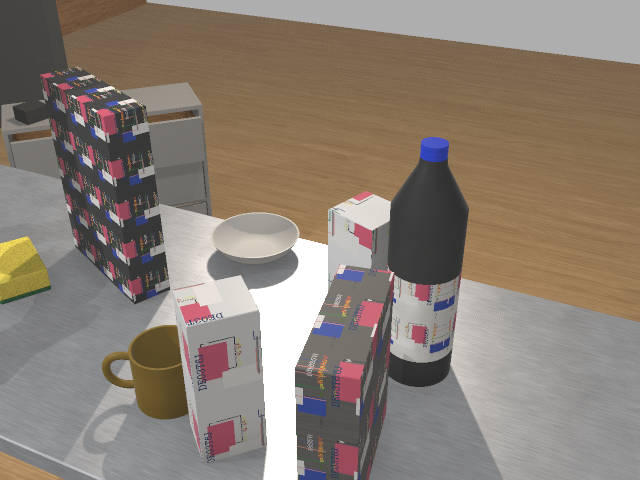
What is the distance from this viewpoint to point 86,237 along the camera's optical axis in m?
1.13

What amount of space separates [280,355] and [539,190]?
2.58 meters

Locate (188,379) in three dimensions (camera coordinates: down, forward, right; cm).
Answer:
(14.9, 77.9, -14.0)

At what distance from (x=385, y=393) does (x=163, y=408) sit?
0.26 metres

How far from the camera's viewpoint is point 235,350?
2.436 ft

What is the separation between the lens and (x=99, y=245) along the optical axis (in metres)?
1.09

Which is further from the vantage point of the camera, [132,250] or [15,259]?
[15,259]

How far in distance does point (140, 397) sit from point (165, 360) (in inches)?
2.70

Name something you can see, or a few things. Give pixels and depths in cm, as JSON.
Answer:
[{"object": "box", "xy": [108, 180], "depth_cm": 96.8}, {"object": "bottle", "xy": [426, 267], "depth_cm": 81.8}]

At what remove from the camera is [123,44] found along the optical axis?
5215 millimetres

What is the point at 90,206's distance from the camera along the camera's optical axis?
106.3 centimetres

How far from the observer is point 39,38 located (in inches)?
137.41

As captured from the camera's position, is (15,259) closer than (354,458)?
No

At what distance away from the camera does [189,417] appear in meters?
0.85

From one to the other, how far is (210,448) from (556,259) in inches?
89.27

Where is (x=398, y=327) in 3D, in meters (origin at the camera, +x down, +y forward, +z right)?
(0.105, 0.876, 0.094)

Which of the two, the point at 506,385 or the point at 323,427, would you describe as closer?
the point at 323,427

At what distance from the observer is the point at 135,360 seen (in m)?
0.88
